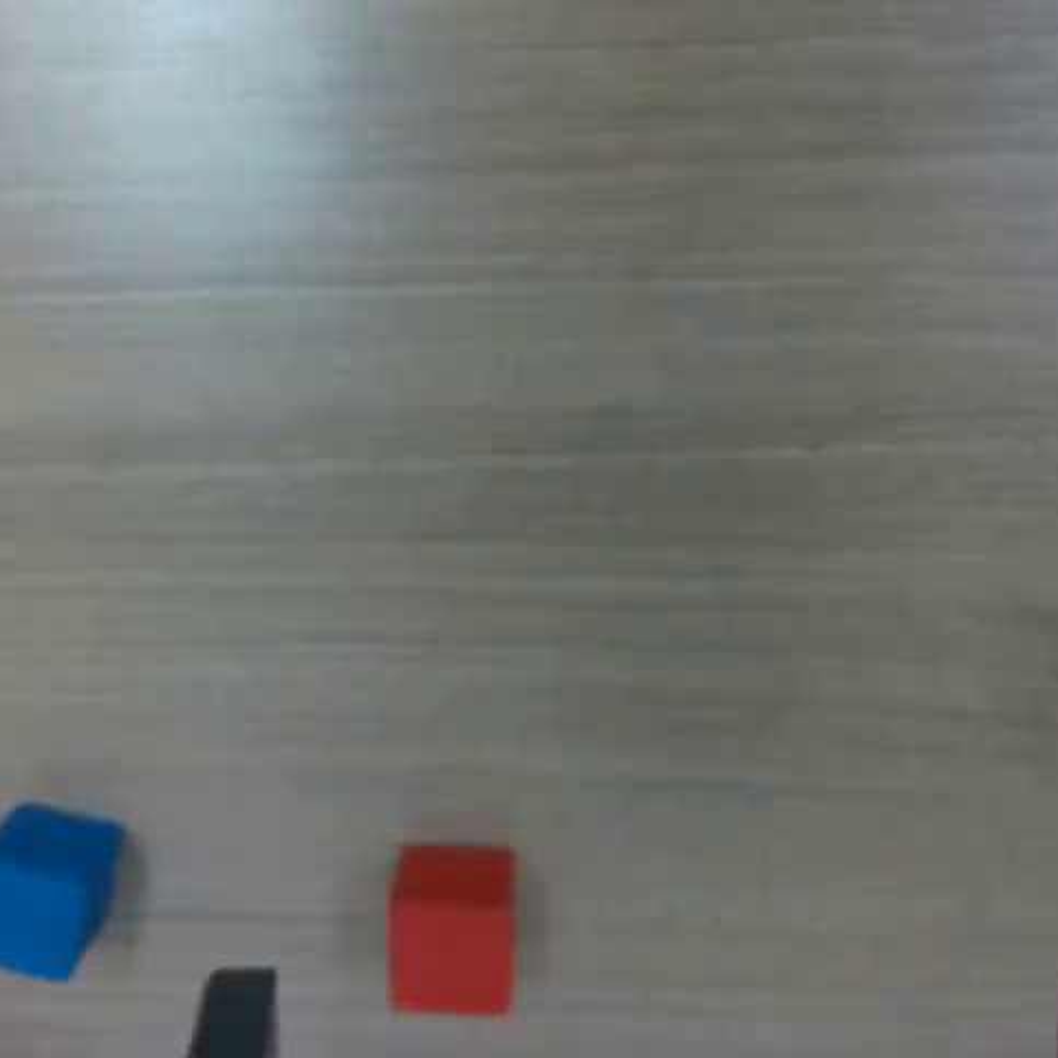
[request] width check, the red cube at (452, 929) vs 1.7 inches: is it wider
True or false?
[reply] false
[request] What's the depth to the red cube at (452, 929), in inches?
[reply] 11.0 inches from the camera.
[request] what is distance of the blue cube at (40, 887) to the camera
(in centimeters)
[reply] 28.8 centimeters from the camera.
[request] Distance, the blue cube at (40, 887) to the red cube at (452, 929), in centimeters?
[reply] Approximately 8.8 centimeters.
